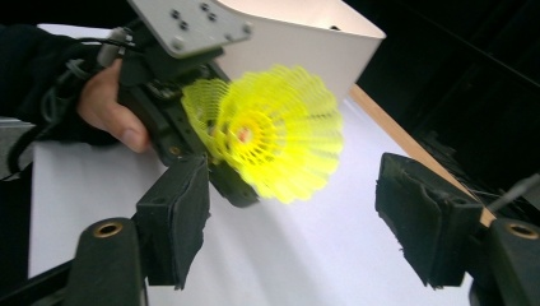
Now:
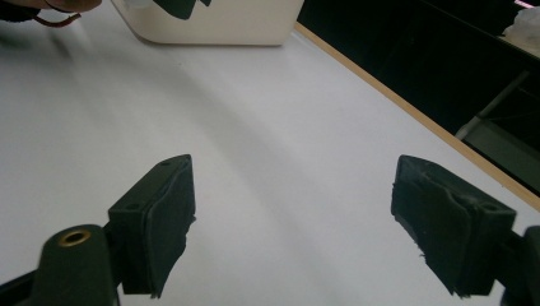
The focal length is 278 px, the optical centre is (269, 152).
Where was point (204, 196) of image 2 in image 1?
[245, 294]
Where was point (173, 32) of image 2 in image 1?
hidden
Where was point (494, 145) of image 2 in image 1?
out of view
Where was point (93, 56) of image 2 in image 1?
hidden
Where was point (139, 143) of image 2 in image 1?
hidden
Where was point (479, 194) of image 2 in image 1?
on the gripper
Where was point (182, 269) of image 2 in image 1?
out of view
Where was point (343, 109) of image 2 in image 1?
hidden
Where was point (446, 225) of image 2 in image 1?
on the gripper
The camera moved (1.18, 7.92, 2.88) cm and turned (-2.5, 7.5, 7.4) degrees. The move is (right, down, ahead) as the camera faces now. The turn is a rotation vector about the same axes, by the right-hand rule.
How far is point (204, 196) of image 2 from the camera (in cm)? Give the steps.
Same point in image 1: (245, 294)
Lens distortion: small
Without the rotation = (245, 294) rotated by (2.5, -7.5, -7.4) degrees = (227, 285)
Disparity in y = 285 - 196 = 89 px
Pixels from centre = 285 - 152 = 133 px
Depth = (focal length · move down - pixels from centre · move ahead) / disparity = (278 · 7.92 - 133 · 2.88) / 89 = (2201.76 - 383.04) / 89 = 1818.72 / 89 = 20.4 cm
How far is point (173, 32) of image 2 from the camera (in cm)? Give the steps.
Same point in image 1: hidden, so can't triangulate
Depth by eye ≈ 33.2 cm
